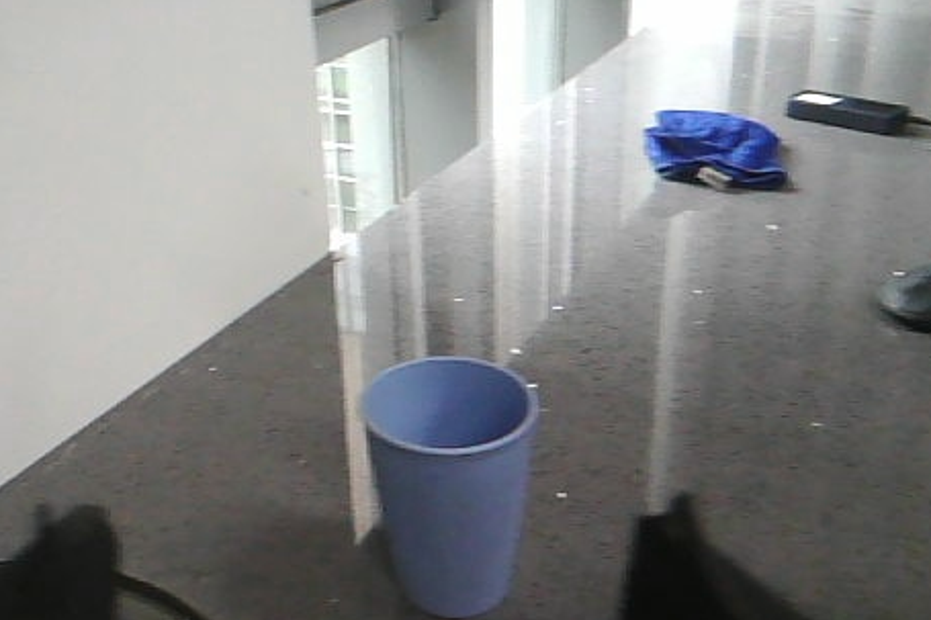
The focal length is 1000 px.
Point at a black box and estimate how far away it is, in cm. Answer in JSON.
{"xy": [848, 109], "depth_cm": 113.5}
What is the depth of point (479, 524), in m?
0.450
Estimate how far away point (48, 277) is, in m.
0.585
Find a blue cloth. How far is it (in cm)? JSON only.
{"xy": [715, 150], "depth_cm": 101.2}
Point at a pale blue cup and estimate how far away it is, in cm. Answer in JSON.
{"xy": [449, 481], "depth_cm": 43.1}
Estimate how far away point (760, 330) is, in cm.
72.6
